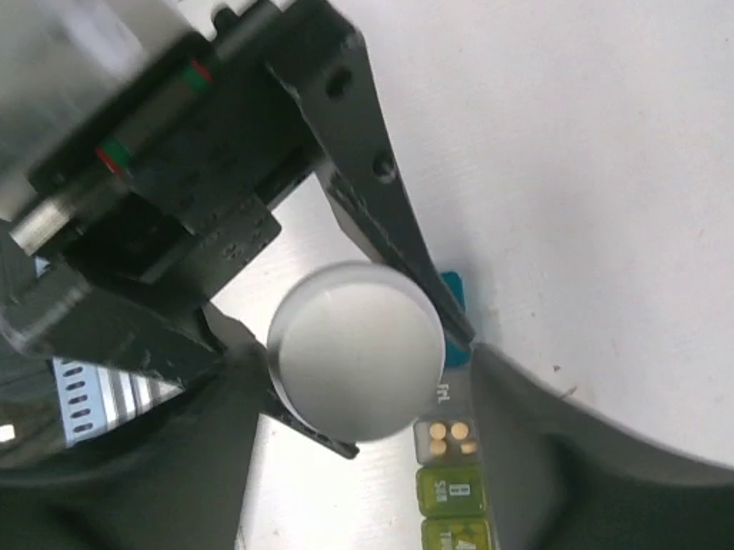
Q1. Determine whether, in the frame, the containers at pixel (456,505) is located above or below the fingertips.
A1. below

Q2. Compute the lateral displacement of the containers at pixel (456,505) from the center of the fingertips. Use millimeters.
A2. right by 49 mm

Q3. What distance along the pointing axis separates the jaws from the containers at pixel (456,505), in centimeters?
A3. 2.6 cm

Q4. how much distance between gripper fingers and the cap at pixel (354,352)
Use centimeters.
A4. 1.9 cm

